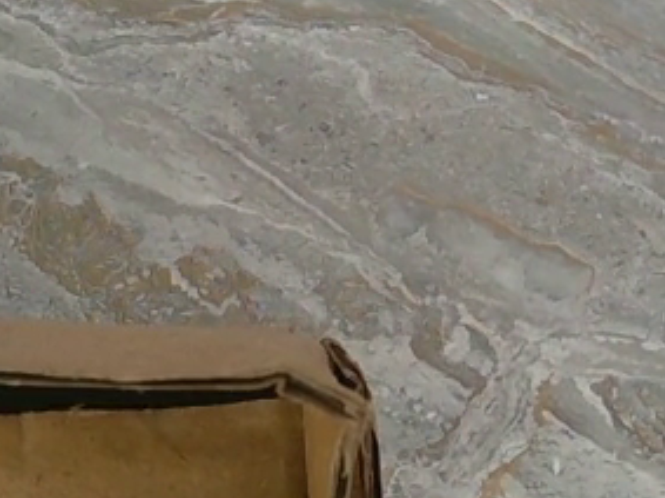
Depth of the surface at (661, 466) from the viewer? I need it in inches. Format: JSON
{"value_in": 10.4}
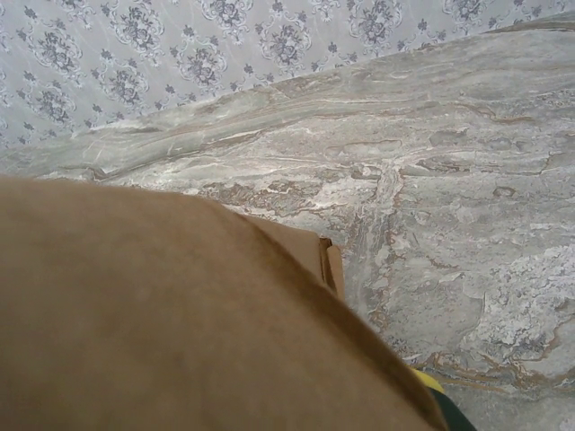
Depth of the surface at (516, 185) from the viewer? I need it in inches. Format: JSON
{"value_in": 10.1}
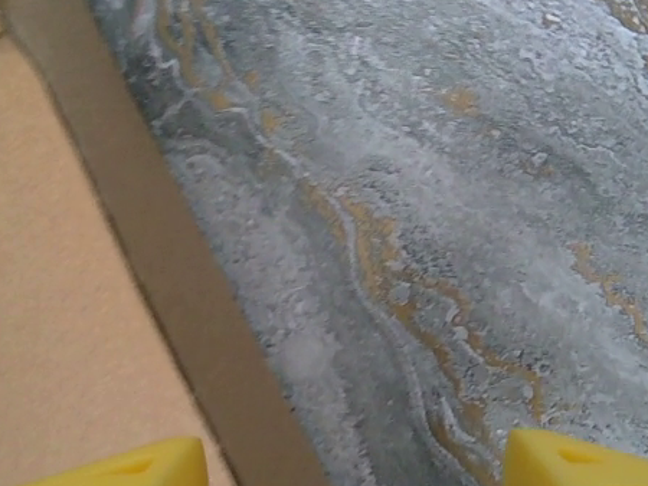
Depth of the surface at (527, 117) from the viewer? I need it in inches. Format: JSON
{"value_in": 5.3}
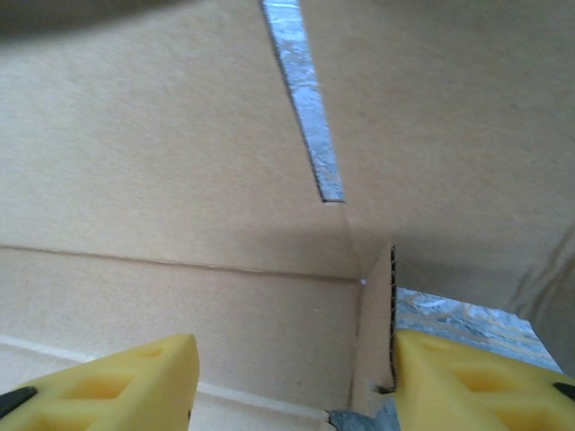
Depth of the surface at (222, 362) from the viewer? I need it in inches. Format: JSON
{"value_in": 5.6}
